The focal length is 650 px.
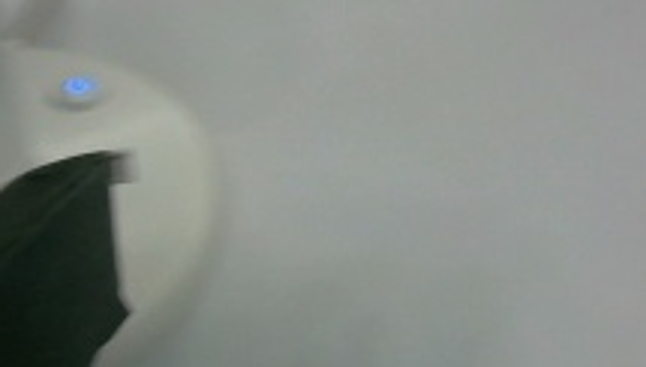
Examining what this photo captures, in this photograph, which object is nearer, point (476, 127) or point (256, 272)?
point (256, 272)

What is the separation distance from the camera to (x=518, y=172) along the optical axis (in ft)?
0.81

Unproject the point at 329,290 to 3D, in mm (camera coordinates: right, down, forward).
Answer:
(2, 32, 200)

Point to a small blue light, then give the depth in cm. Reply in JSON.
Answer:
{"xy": [79, 85], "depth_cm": 19.6}

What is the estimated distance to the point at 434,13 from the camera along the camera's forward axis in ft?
1.01

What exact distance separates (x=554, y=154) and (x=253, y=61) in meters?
0.13

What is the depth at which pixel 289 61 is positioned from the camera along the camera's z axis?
268 mm

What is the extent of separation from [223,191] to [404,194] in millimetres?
63

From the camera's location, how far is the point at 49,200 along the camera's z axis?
0.08 meters

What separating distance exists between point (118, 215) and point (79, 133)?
0.105ft

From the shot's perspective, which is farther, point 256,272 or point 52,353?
point 256,272

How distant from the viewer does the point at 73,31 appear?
0.847ft

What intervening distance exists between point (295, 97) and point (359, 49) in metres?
0.04

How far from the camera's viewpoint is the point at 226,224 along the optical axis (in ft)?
0.69

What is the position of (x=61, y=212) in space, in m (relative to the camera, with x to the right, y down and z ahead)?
(-0.032, 0.003, 0.079)

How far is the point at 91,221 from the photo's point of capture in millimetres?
86

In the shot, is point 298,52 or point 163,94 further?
point 298,52

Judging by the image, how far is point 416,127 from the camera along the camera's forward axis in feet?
0.83
